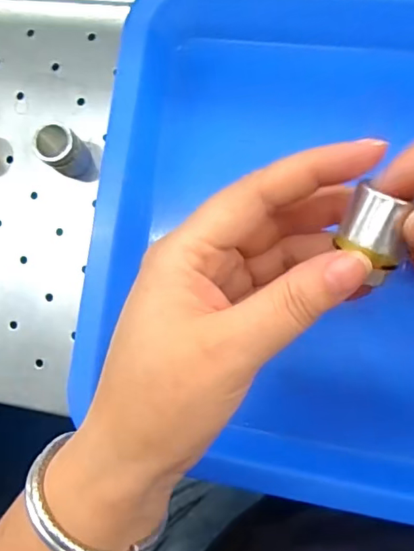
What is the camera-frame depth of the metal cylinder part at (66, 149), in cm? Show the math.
Opposite edges: (36, 132), (97, 173)
Physical span across the line of sight ≈ 4.2 cm
Span in pixels = √((97 - 36)² + (173 - 132)²) = 73 px
Focal length ≈ 520 px
Depth = focal length × physical span / span in pixels = 520 × 4.2 / 73 = 29.9 cm
